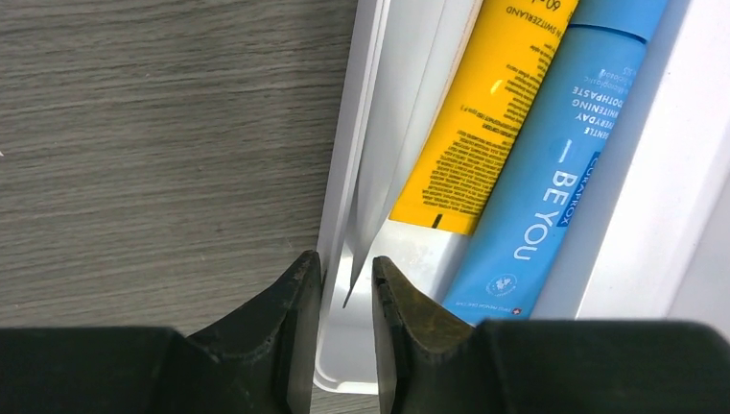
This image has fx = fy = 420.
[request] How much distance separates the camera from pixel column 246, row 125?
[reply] 6 inches or so.
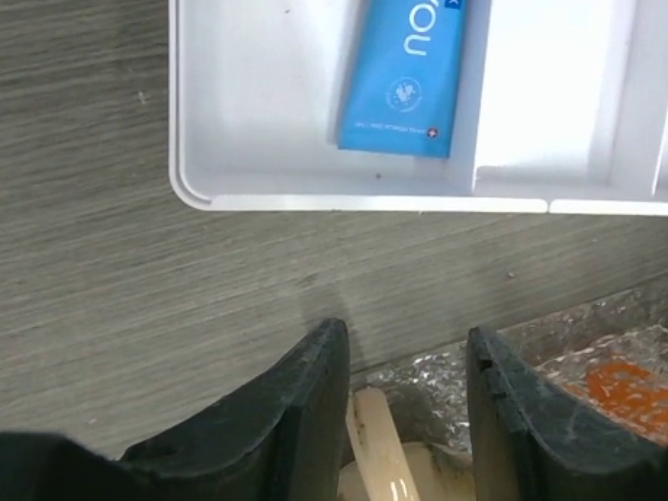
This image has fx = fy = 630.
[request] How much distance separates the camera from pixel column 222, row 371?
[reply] 11 inches or so.
